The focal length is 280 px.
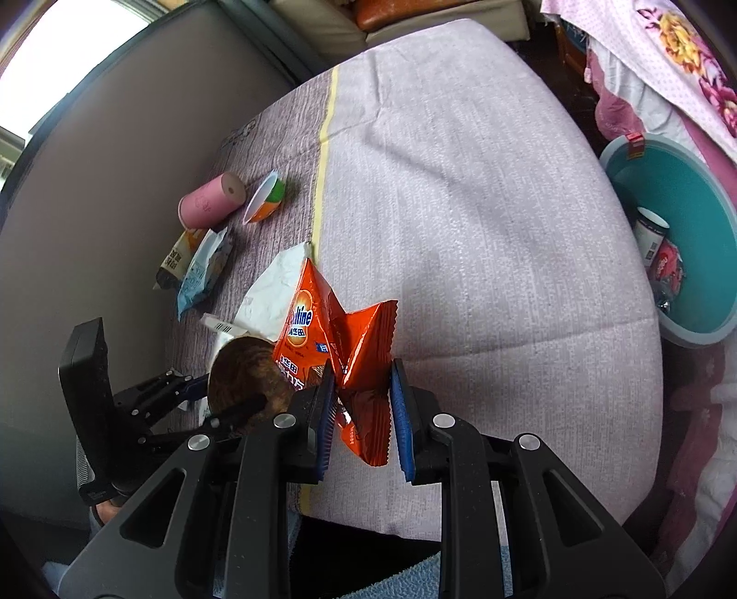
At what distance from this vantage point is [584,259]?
5.44 inches

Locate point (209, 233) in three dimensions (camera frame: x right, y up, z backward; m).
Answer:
(-0.194, 0.080, -0.311)

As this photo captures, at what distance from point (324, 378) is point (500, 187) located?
177 mm

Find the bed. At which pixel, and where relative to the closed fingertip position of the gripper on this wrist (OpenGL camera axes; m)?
[461, 208], offset (0.070, 0.101, -0.061)

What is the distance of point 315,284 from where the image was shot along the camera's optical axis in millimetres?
140

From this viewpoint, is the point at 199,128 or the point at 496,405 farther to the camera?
the point at 199,128

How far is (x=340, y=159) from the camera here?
0.28 meters

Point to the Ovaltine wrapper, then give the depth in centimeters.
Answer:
(339, 343), 11.9 centimeters

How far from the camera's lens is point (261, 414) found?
21.6 cm

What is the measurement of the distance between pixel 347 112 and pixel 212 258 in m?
0.24

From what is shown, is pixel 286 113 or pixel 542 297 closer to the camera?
pixel 542 297

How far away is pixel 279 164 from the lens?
333 millimetres

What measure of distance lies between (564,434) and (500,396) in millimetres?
50

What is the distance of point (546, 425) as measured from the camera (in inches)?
4.99

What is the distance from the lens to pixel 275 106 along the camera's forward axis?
0.42 metres

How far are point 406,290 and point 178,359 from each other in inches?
13.90

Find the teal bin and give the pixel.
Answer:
(687, 194)

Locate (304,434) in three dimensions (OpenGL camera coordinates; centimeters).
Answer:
(-1.8, -4.2, -7.8)

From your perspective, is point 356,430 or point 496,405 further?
point 496,405

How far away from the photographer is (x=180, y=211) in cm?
32.7
